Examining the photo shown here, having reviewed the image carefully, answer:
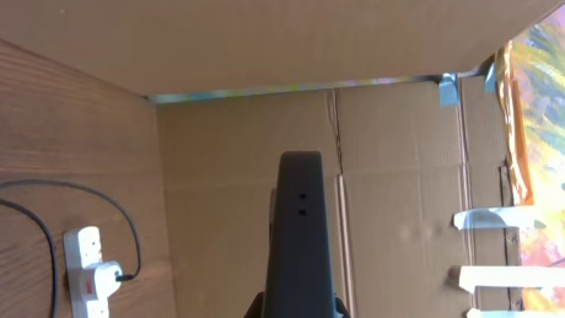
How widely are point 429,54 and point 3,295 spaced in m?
0.737

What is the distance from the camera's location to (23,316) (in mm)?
507

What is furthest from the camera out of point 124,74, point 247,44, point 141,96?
point 141,96

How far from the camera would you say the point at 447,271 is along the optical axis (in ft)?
3.091

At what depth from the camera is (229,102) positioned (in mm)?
991

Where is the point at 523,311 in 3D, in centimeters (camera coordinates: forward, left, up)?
(92.9, -59.3, -37.4)

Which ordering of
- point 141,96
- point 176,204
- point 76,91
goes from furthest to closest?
point 176,204
point 141,96
point 76,91

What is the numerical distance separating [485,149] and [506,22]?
1.407 feet

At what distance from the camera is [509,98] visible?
3.052ft

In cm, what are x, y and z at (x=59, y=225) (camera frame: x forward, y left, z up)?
(59.4, 32.3, -9.7)

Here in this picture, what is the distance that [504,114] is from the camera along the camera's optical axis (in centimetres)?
93.4

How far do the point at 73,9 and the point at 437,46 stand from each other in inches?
21.42

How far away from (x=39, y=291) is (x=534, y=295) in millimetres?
1030

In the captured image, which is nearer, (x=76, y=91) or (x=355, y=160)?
(x=76, y=91)

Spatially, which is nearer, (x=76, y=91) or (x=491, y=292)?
(x=76, y=91)

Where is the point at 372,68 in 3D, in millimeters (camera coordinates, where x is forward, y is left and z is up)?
(794, -181, 181)

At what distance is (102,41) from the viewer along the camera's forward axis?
558mm

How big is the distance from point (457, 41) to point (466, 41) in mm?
17

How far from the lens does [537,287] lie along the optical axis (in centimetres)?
92.7

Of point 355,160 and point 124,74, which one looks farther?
point 355,160

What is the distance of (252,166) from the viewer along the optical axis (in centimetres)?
98.6

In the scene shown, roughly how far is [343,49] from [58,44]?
414 millimetres

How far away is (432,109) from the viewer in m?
0.949
